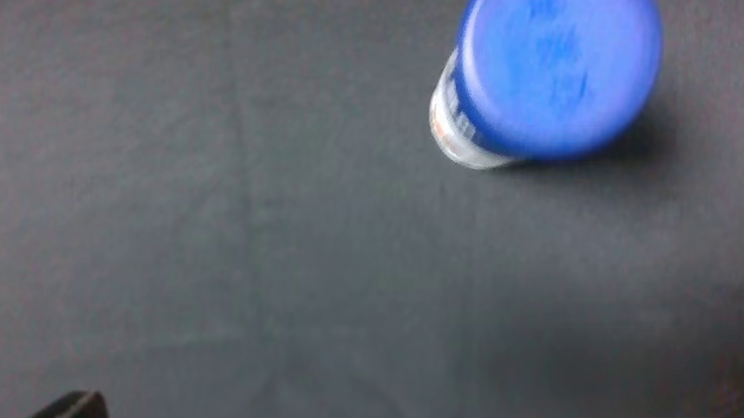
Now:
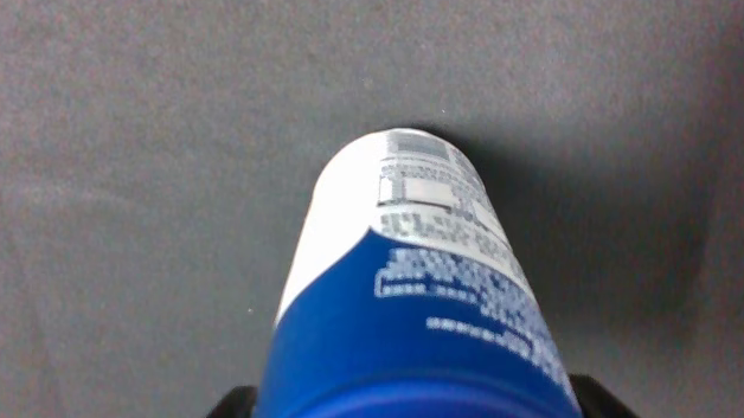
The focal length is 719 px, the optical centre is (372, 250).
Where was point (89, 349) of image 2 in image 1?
[273, 210]
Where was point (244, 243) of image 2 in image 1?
[378, 136]
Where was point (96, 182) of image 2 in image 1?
[289, 95]
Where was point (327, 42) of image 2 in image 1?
[435, 6]
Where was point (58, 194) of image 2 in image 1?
[265, 103]
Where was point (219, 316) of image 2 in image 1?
[359, 187]
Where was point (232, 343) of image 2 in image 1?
[366, 207]
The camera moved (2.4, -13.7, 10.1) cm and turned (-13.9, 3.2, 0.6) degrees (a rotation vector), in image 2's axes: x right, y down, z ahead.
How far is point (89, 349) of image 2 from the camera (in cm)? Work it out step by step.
In image 1: (273, 210)
Lens distortion: small
Corrected for the turn = (273, 210) rotated by (13.9, -3.2, -0.6) degrees = (225, 29)
Shift in y = 29 - 349 = -320 px
Pixels from centre = 29 - 250 = -221 px
Depth = (focal length × move down - pixels from centre × move ahead) / shift = (719 × (-13.7) - (-221) × 10.1) / (-320) = (-9850.3 - (-2232.1)) / (-320) = -7618.2 / (-320) = 23.8 cm
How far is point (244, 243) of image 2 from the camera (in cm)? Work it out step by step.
In image 1: (378, 136)
Lens distortion: small
Corrected for the turn = (378, 136) rotated by (13.9, -3.2, -0.6) degrees = (334, -54)
Shift in y = -54 - 243 = -297 px
Pixels from centre = -54 - 250 = -304 px
Depth = (focal length × move down - pixels from centre × move ahead) / shift = (719 × (-13.7) - (-304) × 10.1) / (-297) = (-9850.3 - (-3070.4)) / (-297) = -6779.9 / (-297) = 22.8 cm
